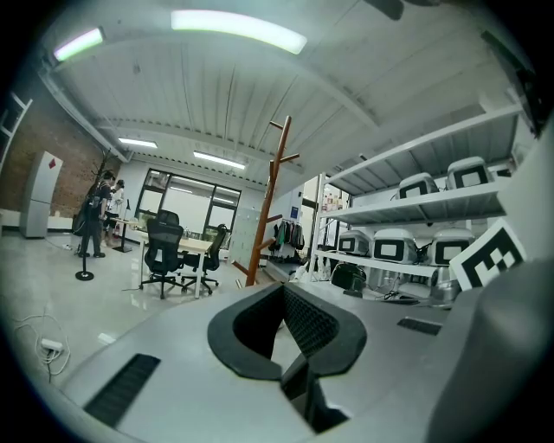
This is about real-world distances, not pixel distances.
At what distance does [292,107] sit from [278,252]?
3.802 m

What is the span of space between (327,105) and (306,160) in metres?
1.435

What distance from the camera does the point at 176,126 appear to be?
196.2 cm

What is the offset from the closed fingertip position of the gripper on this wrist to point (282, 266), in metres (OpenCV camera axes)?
(0.097, 1.300, 3.565)

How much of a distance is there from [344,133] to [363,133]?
30.0 centimetres

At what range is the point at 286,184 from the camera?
4.055 m

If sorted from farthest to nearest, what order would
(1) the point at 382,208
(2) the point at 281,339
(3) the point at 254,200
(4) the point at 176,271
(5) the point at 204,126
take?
1. (3) the point at 254,200
2. (5) the point at 204,126
3. (4) the point at 176,271
4. (2) the point at 281,339
5. (1) the point at 382,208

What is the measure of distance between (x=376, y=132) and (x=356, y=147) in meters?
0.652

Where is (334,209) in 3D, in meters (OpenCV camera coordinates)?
(0.585, -0.114, 1.313)

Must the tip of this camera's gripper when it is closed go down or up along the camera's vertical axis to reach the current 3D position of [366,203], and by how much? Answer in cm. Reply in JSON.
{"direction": "up", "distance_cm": 27.8}

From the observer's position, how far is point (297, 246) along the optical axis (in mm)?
4396

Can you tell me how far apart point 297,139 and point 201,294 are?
3.160 m

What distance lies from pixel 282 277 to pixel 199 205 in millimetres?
3519

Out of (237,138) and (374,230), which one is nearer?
(374,230)

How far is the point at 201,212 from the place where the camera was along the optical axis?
404.1cm

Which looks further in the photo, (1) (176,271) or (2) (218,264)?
(2) (218,264)

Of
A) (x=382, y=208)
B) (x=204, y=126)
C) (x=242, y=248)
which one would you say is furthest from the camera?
(x=242, y=248)

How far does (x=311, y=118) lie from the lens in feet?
5.552

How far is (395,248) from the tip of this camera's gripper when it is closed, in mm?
1019

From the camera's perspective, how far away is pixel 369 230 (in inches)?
56.28

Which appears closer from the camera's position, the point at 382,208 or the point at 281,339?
the point at 382,208

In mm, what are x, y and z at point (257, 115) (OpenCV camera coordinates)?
(-348, -1704, 1763)

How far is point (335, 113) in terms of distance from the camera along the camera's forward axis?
4.876 feet

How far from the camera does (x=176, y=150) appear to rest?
2.926 m

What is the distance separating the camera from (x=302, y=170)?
3.153 meters

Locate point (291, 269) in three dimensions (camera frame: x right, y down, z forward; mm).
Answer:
(345, 1383, 3538)

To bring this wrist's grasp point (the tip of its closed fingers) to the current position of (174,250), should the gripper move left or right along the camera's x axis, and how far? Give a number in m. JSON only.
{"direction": "left", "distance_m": 1.391}
